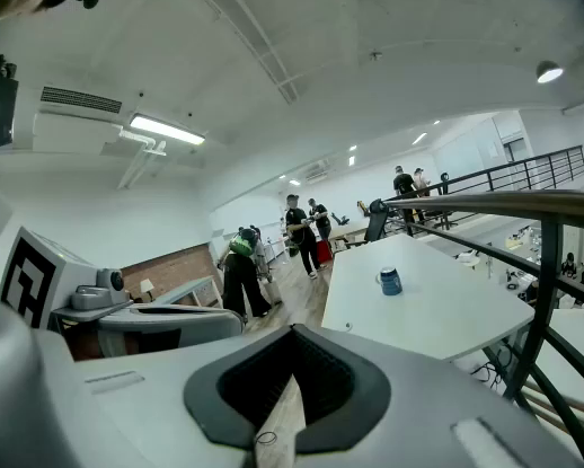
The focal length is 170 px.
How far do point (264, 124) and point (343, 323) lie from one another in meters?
3.70

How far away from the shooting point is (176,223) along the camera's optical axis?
3156mm

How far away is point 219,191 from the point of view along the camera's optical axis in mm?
3721

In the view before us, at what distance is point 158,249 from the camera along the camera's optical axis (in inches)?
104.85

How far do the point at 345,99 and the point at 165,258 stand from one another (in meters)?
4.43

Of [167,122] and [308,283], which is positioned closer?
[167,122]

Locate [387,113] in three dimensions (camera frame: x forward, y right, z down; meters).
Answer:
(2.491, 1.706, -2.206)

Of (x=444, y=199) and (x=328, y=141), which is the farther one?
(x=328, y=141)

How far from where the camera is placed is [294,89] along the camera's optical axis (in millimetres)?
2502

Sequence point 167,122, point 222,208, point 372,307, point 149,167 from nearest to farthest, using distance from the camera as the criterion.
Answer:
point 372,307 → point 167,122 → point 149,167 → point 222,208

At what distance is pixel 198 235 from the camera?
362.9 centimetres

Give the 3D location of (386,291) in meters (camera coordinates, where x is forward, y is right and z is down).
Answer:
(0.558, 0.347, 0.210)

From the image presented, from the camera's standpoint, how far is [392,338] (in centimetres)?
35.8

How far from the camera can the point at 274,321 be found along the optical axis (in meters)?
2.10

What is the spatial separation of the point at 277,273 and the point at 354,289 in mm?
3925

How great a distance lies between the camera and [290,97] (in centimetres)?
273.0

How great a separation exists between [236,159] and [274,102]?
4.639 feet

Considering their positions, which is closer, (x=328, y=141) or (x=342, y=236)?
(x=342, y=236)

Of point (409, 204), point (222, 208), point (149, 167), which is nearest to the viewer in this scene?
point (409, 204)

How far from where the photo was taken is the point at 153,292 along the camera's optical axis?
238.9 centimetres

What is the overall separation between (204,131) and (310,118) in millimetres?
1994

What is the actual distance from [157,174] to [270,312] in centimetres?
341.4

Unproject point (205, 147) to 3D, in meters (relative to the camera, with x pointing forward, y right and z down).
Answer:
(3.211, -1.830, -1.856)
